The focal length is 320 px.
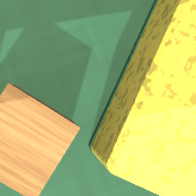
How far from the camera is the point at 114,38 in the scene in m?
0.136

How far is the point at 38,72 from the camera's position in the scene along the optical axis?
131 mm

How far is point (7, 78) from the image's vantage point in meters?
0.129

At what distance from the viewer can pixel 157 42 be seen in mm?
105

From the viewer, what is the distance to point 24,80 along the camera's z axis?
130mm
